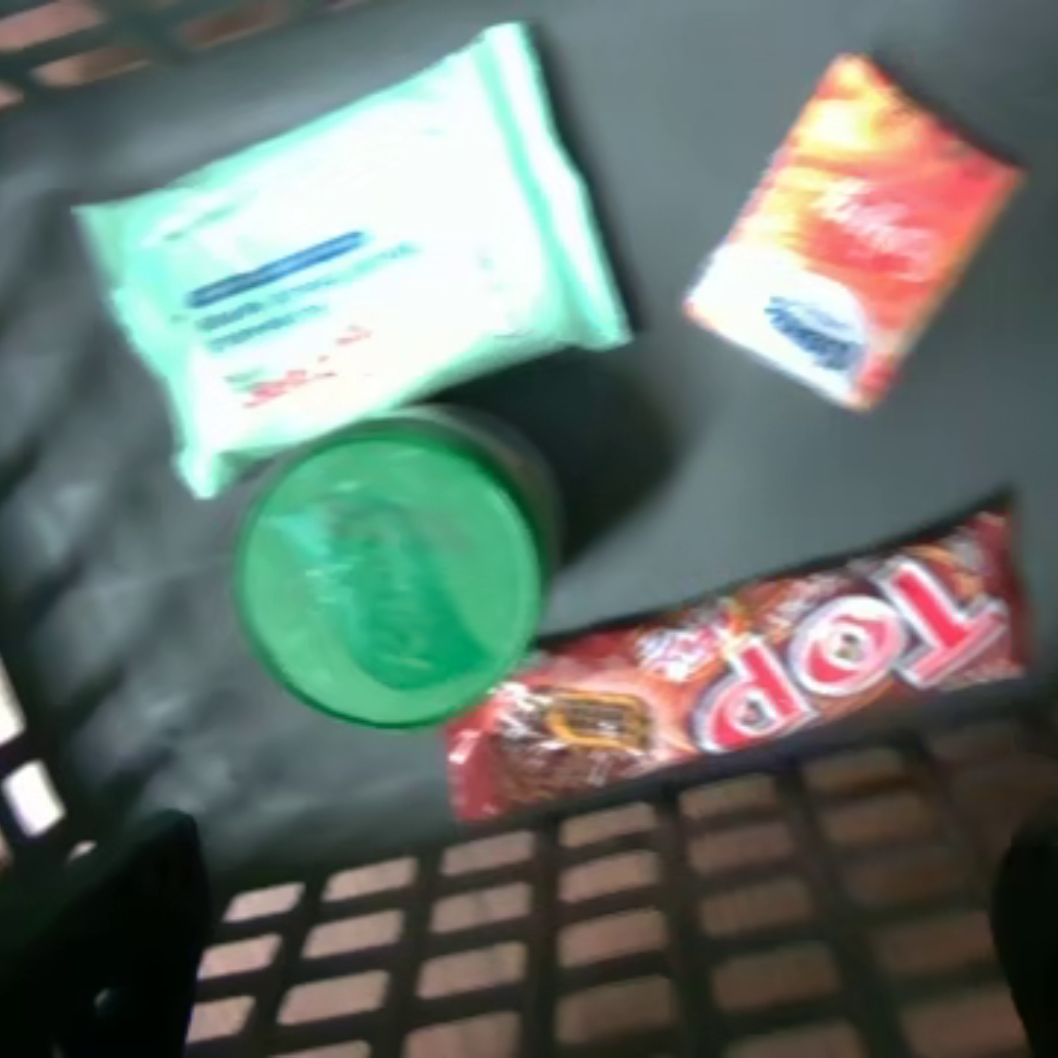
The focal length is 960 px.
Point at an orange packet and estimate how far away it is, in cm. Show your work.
Location: (877, 201)
Endpoints: (773, 363), (930, 115)
Apparent size = √((930 - 773)² + (363 - 115)²) = 294 px
Actual size ≈ 7.5 cm
Distance from the camera = focal length · actual size / apparent size = 960 · 7.5 / 294 = 24.5 cm
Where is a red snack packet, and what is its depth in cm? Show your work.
Location: (689, 686)
Endpoints: (447, 744), (1017, 589)
Apparent size = √((1017 - 447)² + (744 - 589)²) = 591 px
Actual size ≈ 17.1 cm
Distance from the camera = focal length · actual size / apparent size = 960 · 17.1 / 591 = 27.8 cm
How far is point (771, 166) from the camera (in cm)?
25.6
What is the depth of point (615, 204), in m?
0.260
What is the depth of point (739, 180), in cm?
25.8
